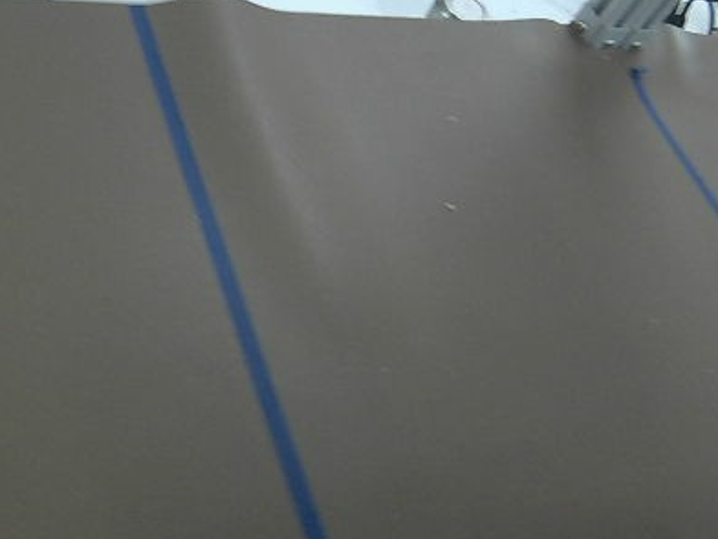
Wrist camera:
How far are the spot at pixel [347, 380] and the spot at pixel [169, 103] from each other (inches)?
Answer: Somewhere around 7.2 in.
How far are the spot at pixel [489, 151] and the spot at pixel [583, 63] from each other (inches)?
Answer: Somewhere around 6.6 in.
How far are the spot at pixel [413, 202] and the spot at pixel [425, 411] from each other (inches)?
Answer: Somewhere around 5.3 in.
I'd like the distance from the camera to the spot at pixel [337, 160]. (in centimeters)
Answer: That's 50.5 cm.
